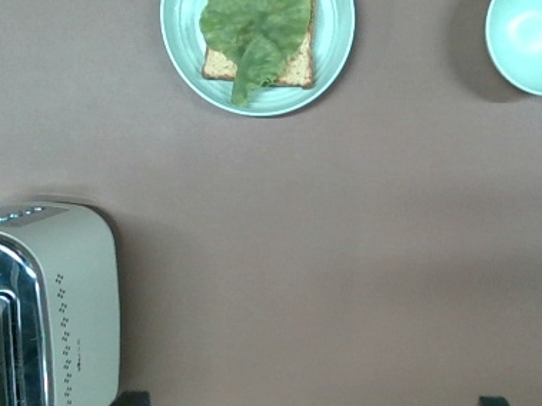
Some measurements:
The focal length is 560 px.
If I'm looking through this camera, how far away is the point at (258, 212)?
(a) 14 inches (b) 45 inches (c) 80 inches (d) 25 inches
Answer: d
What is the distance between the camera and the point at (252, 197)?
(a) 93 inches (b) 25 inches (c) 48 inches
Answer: b
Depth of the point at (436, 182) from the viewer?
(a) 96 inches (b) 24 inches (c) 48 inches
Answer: b
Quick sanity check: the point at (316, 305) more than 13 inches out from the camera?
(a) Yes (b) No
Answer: a
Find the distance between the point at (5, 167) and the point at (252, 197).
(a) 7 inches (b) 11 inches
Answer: b
